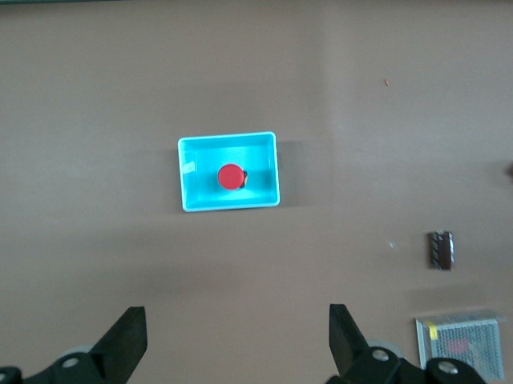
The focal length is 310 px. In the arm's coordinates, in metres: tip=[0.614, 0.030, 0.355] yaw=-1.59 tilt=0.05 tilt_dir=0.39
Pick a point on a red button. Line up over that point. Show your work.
Red button: at (230, 176)
Where the gripper would land: (258, 223)
Gap right in the picture: about -0.036 m
Gap up in the picture: about 0.079 m
Picture right, in the arm's axes = (cos(yaw), sin(yaw)) = (cos(-1.59), sin(-1.59)) = (-0.019, -1.000)
Picture up, in the arm's axes = (-sin(yaw), cos(yaw)) = (1.000, -0.019)
Move = gap right * picture right + gap up * picture up = -0.036 * (-0.019, -1.000) + 0.079 * (1.000, -0.019) = (0.080, 0.034) m
New position = tip + move = (0.614, 0.030) + (0.080, 0.034) = (0.694, 0.064) m
Length of the move = sqrt(0.080^2 + 0.034^2) = 0.087 m
Lined up before moving (within 0.02 m)? 0.087 >= 0.02, so no
